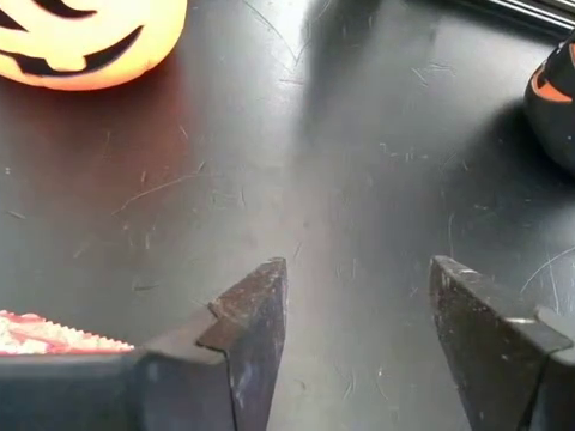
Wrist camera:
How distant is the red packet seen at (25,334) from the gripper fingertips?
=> 7.2 inches
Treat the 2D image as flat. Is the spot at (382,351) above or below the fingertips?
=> below
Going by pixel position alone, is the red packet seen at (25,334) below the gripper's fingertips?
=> yes
